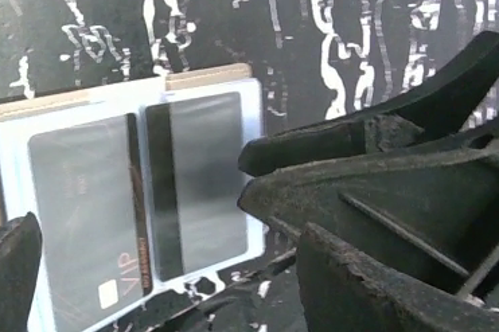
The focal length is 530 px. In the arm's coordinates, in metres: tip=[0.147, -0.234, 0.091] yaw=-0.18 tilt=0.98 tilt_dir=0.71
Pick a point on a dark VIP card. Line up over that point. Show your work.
Dark VIP card: at (88, 175)
Spot straight below the gripper: (44, 197)
Offset right in the picture ~ 0.020 m
Offset up in the picture ~ 0.007 m
Picture right, in the arm's axes = (cos(yaw), sin(yaw)) = (cos(-0.18), sin(-0.18)) = (0.984, -0.179)
Picture up, in the arm's axes = (-sin(yaw), cos(yaw)) = (0.179, 0.984)
Move = offset right * picture right + offset up * picture up = 0.020 * (0.984, -0.179) + 0.007 * (0.179, 0.984) = (0.021, 0.003) m
New position = tip + move = (0.147, -0.234) + (0.021, 0.003) = (0.168, -0.231) m
Length of the move = sqrt(0.021**2 + 0.003**2) = 0.021 m
Lined up already (within 0.02 m)? 0.021 >= 0.02, so no
